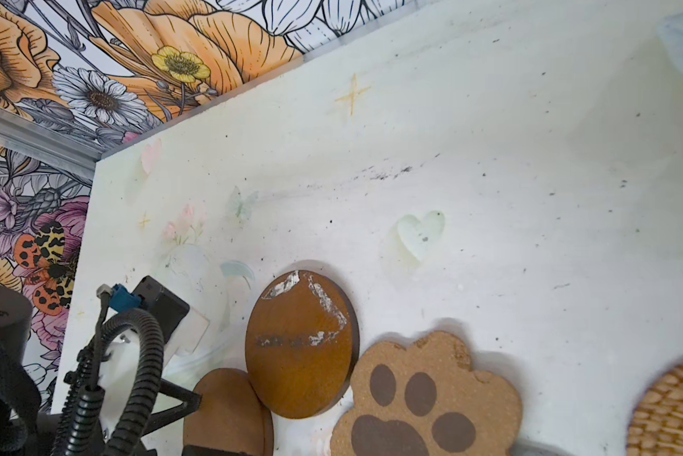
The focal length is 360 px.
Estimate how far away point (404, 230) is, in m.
0.26
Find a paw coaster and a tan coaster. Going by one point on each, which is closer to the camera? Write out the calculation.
Paw coaster: at (435, 415), depth ≈ 21.5 cm
Tan coaster: at (302, 326), depth ≈ 28.5 cm
Compare the depths: 21.5 < 28.5
Closer to the camera: paw coaster
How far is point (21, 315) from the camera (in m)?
0.19
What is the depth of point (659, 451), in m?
0.16
